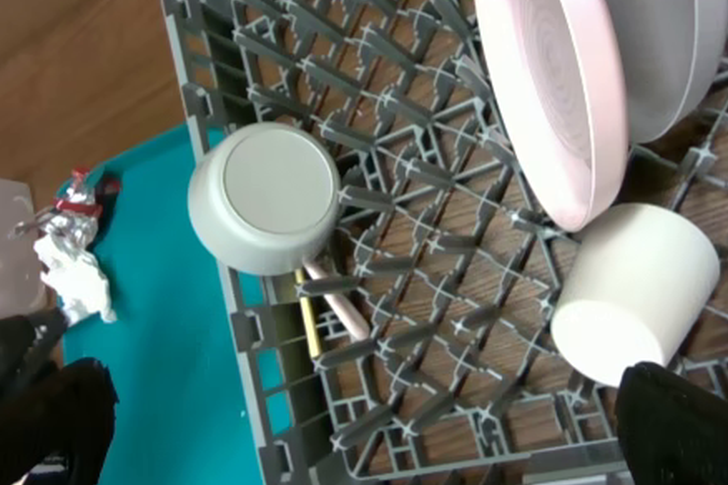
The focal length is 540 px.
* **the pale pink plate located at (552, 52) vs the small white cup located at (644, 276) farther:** The pale pink plate
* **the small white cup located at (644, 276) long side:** 0.103 m
